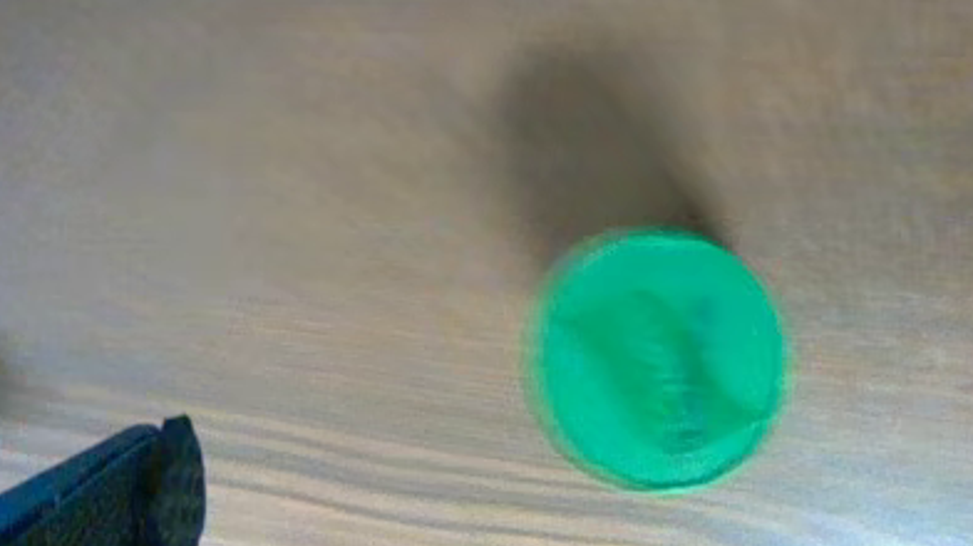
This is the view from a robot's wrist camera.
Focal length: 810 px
- Let me know whether the lid at x=659, y=358 exceeds 4 centimetres in width.
- Yes
